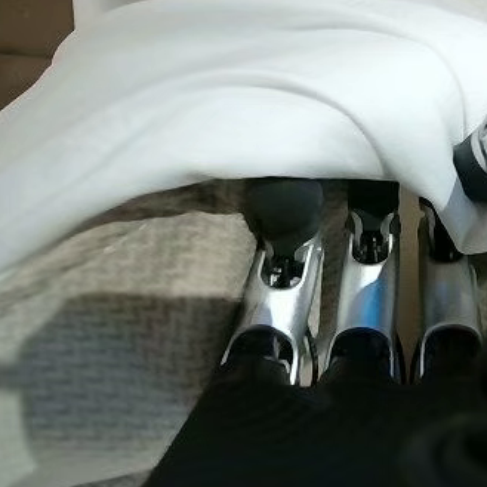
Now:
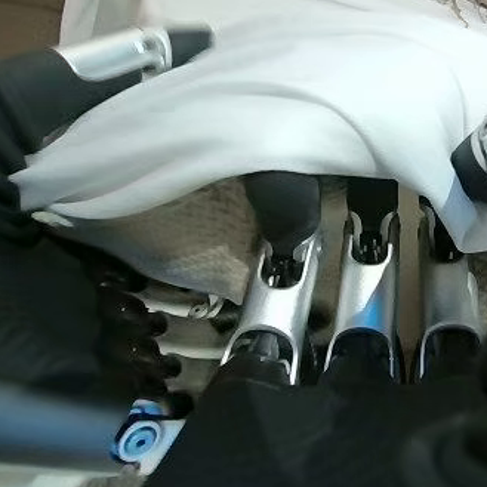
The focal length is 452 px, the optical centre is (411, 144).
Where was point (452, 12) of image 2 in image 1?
out of view
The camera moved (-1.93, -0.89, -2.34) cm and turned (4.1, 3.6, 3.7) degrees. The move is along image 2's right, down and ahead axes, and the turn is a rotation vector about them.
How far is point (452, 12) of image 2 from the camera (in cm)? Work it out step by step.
Same point in image 1: out of view, so can't triangulate
Depth by eye ~ 96.4 cm
